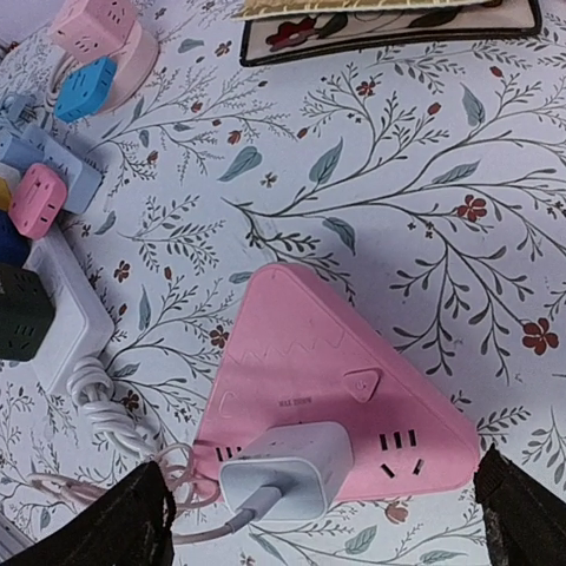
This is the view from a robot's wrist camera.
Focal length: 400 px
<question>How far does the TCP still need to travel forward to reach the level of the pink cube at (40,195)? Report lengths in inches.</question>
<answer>Roughly 8.5 inches.</answer>
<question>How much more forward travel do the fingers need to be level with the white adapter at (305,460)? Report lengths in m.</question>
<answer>Roughly 0.028 metres.</answer>
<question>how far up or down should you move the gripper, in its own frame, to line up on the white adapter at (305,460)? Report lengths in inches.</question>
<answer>Down: 0.9 inches.</answer>
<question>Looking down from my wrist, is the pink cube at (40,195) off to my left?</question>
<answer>Yes.</answer>
